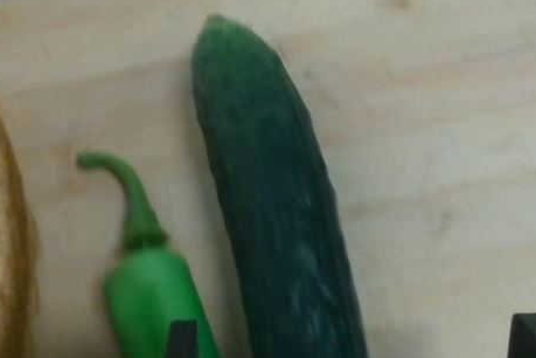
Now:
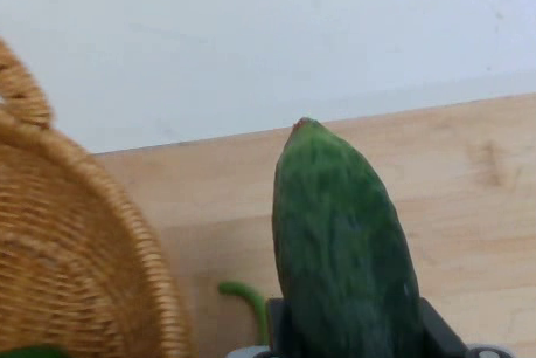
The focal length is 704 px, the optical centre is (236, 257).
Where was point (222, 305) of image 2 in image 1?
[89, 178]
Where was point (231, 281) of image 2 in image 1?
[94, 150]
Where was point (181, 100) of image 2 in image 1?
out of view
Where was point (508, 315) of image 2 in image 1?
[424, 157]
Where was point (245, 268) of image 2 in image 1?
[114, 131]
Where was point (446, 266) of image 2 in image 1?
[351, 107]
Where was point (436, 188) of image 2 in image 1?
[335, 18]
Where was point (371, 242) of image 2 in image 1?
moved
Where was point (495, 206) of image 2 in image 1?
[404, 33]
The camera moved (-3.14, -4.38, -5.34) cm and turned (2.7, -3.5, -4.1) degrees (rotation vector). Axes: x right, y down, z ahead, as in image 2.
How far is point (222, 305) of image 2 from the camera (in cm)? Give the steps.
Match in image 1: (89, 178)
Lens distortion: small
With the camera's turn undone = (89, 178) rotated by (-2.7, 3.5, 4.1) degrees = (139, 203)
Parallax in y = 203 − 305 = -102 px
Pixels from centre = 203 − 257 = -54 px
Depth = (focal length × move down − pixels from centre × move ahead) ÷ parallax = (704 × (-4.38) − (-54) × (-5.34)) ÷ (-102) = (-3083.52 − 288.36) ÷ (-102) = -3371.88 ÷ (-102) = 33.1 cm
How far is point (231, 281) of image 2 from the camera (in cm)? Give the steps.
Match in image 1: (94, 150)
Lens distortion: small
With the camera's turn undone = (94, 150) rotated by (-2.7, 3.5, 4.1) degrees = (146, 176)
Parallax in y = 176 − 281 = -105 px
Pixels from centre = 176 − 257 = -81 px
Depth = (focal length × move down − pixels from centre × move ahead) ÷ parallax = (704 × (-4.38) − (-81) × (-5.34)) ÷ (-105) = (-3083.52 − 432.54) ÷ (-105) = -3516.06 ÷ (-105) = 33.5 cm
